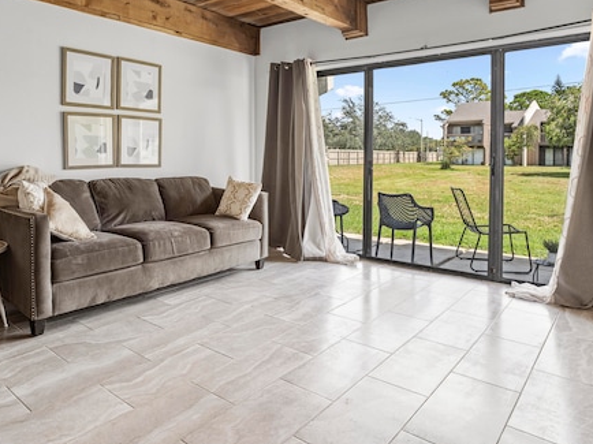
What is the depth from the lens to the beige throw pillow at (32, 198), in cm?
296.1
